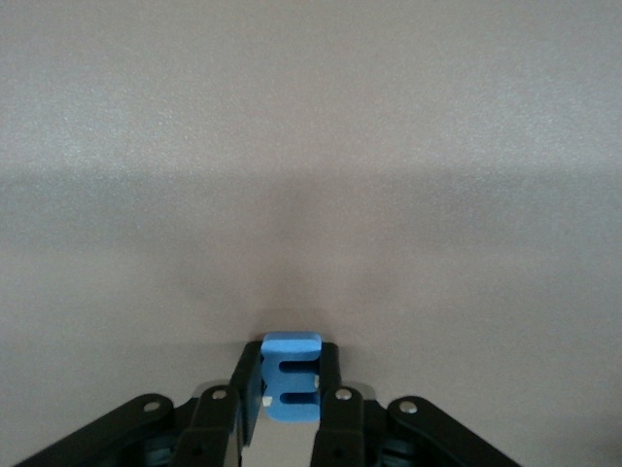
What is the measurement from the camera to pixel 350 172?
143 mm

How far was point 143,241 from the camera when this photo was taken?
0.149 metres

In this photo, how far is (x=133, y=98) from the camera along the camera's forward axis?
140mm

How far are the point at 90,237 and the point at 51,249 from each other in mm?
17

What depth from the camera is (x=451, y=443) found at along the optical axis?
0.309 ft

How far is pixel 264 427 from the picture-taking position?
0.161 m

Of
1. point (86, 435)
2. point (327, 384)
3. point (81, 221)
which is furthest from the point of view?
point (81, 221)

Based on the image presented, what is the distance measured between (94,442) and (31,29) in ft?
0.466

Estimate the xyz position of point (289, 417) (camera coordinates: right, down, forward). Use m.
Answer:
(-0.010, 0.071, 0.147)

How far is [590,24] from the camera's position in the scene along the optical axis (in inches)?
5.24

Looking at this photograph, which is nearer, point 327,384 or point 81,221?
point 327,384

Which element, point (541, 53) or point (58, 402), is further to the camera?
point (58, 402)

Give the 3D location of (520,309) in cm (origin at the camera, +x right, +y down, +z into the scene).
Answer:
(8.3, 2.9, 15.1)

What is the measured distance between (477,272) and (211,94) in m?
0.123

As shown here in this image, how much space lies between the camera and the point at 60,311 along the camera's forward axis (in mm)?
154

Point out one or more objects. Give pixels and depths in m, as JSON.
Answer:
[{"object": "blue letter", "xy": [290, 389], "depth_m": 0.145}]

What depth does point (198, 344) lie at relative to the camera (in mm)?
156

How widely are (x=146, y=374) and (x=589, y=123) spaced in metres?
0.201
